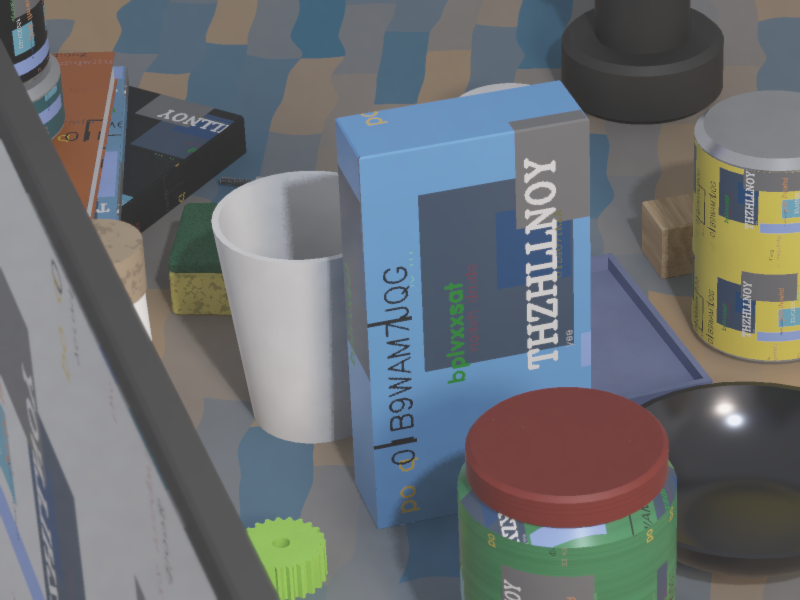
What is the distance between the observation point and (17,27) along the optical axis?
1489 millimetres

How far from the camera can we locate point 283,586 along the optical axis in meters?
1.28

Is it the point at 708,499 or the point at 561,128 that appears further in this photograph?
the point at 708,499

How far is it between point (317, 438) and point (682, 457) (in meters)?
0.17

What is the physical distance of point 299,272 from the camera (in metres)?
1.32

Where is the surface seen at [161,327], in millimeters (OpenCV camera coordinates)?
(-115, 13, 1474)

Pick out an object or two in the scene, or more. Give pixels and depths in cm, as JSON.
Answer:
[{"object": "gear", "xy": [291, 555], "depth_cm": 128.3}, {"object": "jar", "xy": [567, 500], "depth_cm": 113.7}]

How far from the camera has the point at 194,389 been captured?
1.43 metres

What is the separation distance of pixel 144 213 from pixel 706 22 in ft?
1.09

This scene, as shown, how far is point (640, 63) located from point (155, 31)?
0.30 m

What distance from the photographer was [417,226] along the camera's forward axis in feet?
4.11

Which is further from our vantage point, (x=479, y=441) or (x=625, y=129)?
(x=625, y=129)

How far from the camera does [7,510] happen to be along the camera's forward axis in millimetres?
857

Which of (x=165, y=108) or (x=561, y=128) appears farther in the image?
(x=165, y=108)

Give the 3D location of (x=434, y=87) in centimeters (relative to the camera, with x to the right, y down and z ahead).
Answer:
(1.9, -11.7, 167.6)

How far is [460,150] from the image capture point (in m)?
1.24

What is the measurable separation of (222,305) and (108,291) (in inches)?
32.88

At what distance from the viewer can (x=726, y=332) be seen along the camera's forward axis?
142.1 centimetres
